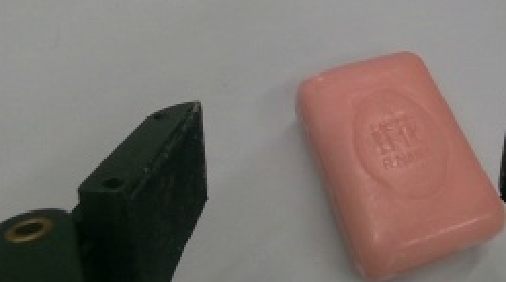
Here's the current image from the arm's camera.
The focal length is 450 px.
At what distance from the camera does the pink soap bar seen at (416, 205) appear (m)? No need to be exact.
0.14
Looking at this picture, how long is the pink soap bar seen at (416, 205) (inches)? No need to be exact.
3
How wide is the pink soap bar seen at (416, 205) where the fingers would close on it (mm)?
50
